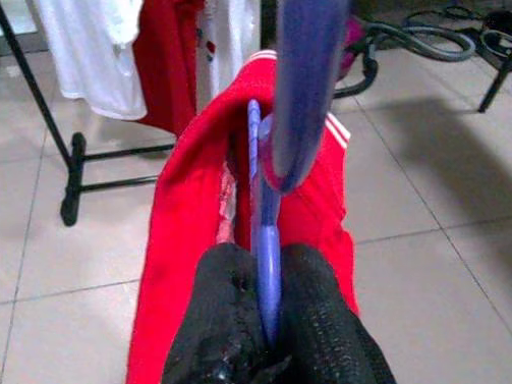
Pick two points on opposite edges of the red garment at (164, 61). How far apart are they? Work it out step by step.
Physical size ≈ 12.5 cm
Opposite edges: (135, 60), (194, 64)
Size in the image = √((194 - 135)² + (64 - 60)²) = 59 px
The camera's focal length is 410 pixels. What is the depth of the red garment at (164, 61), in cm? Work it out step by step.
Depth = focal length · physical size / size in the image = 410 · 12.5 / 59 = 86.9 cm
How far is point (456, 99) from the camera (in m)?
1.361
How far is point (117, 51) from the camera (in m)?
0.834
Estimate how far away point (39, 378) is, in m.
0.837
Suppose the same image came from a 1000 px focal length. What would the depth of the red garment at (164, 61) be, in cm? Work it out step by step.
Depth = focal length · physical size / size in the image = 1000 · 12.5 / 59 = 211.9 cm
